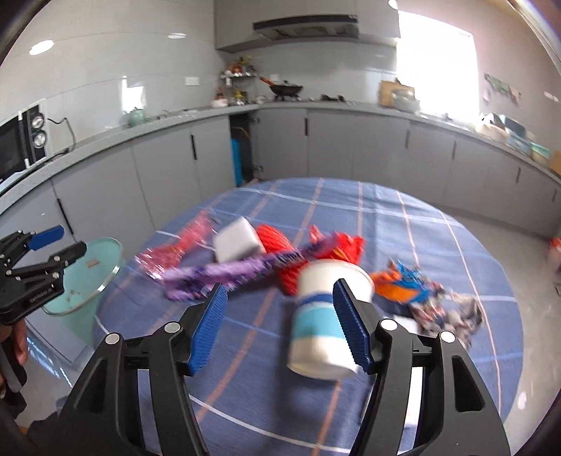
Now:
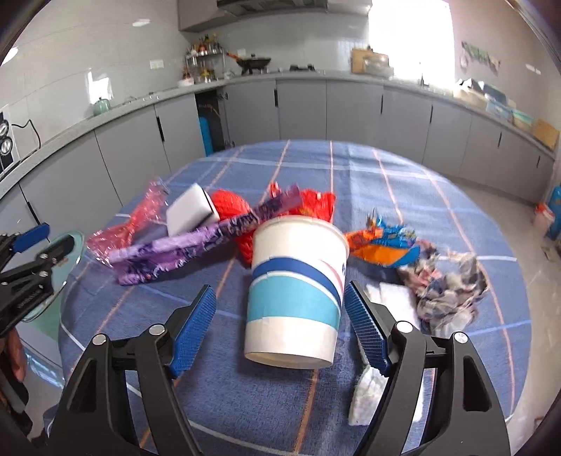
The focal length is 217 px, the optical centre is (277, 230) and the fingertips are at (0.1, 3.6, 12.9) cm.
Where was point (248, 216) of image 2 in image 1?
[293, 254]
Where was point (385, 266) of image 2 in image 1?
[400, 303]
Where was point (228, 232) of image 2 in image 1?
[275, 265]
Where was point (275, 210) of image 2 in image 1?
[315, 250]
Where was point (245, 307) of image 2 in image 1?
[288, 329]
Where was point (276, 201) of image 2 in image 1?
[317, 243]
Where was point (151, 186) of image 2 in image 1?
[201, 213]
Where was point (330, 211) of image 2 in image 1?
[358, 253]
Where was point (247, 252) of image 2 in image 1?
[288, 282]
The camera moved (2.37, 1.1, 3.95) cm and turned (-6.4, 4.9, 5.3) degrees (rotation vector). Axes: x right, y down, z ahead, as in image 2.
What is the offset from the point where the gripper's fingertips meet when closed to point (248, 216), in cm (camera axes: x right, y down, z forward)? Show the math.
Same point in image 1: (293, 254)
Lens distortion: small
Without the rotation = (293, 254) rotated by (6.4, -4.9, -5.3) degrees = (275, 229)
Shift in x = 275 − 248 = 27 px
Pixels from centre = 275 − 277 = -2 px
Depth = (focal length × move right − pixels from centre × move ahead) / shift = (217 × 2.37 − (-2) × 3.95) / 27 = (514.29 − (-7.9)) / 27 = 522.19 / 27 = 19.3 cm
Right of the camera = (x − centre x) × depth / focal length = (248 − 277) × 19.3 / 217 = -2.6 cm
Down from the camera = (y − centre y) × depth / focal length = (216 − 230) × 19.3 / 217 = -1.2 cm
From the fingertips = (right, down, depth) − fingertips = (-2.6, -1.2, 19.3) − (0.1, 3.6, 12.9) = (-2.7, -4.8, 6.4) cm
Between the fingers? no
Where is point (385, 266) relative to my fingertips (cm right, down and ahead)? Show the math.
Same point in image 1: (400, 303)
Lens distortion: too large to triangulate
Depth ≈ 16.4 cm
Right of the camera ≈ 9.0 cm
Down from the camera ≈ 3.0 cm
From the fingertips = (right, down, depth) − fingertips = (9.0, 3.0, 16.4) − (0.1, 3.6, 12.9) = (8.9, -0.6, 3.5) cm
Between the fingers? no
